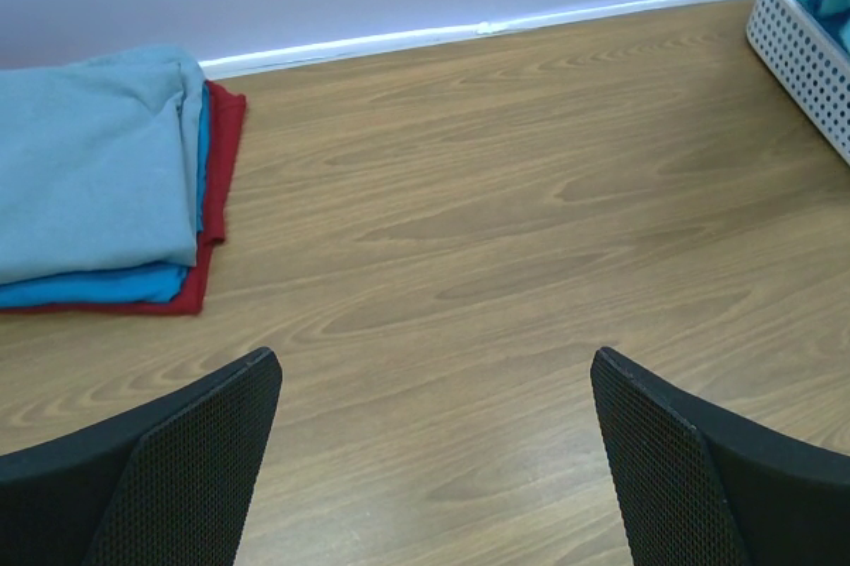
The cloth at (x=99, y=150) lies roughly 16.5in from the fingertips.
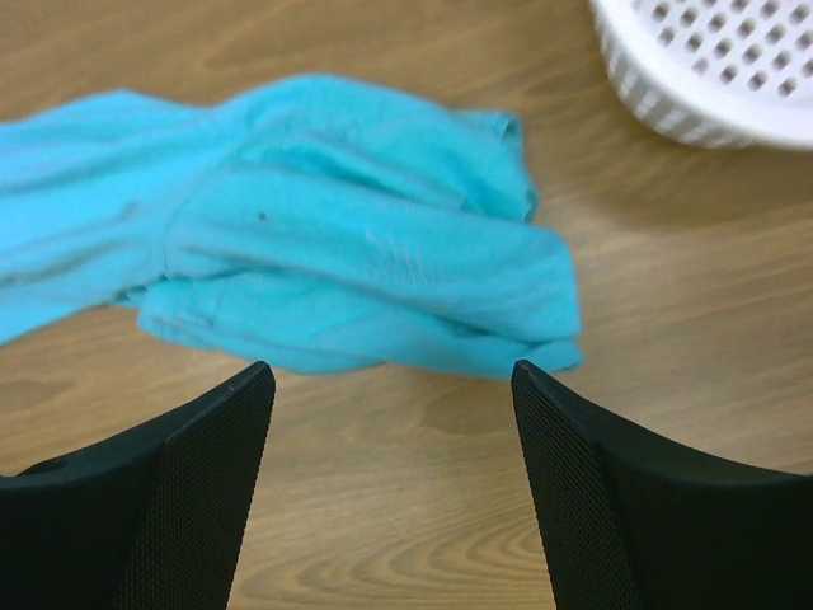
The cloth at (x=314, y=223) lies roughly 3.8in from the fingertips.
